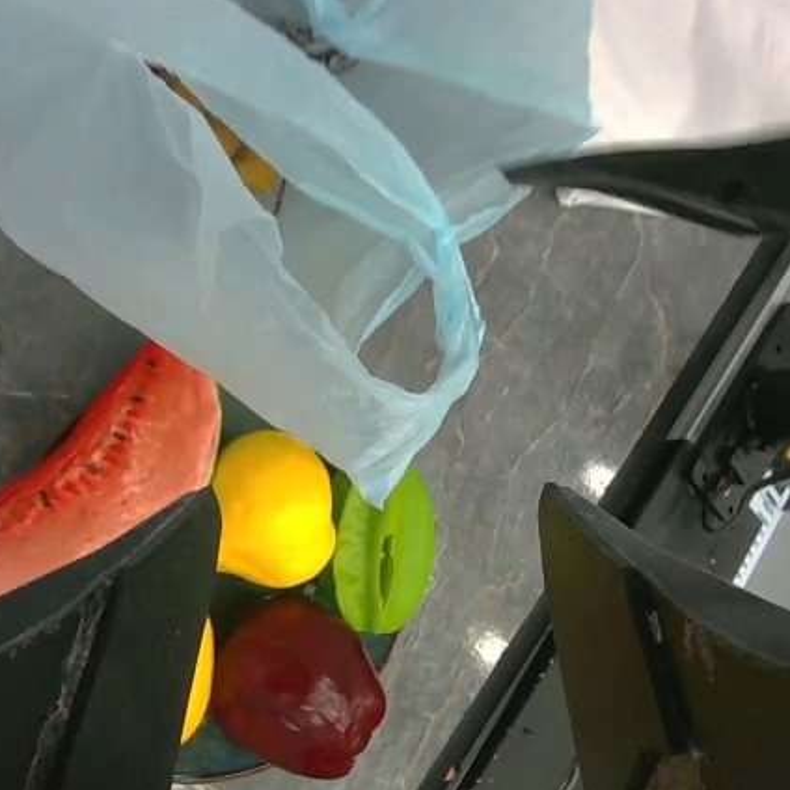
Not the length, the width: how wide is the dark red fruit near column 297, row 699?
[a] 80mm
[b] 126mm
a
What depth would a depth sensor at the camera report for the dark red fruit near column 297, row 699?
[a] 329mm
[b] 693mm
a
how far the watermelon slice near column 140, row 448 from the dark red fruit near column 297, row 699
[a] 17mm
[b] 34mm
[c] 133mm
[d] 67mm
c
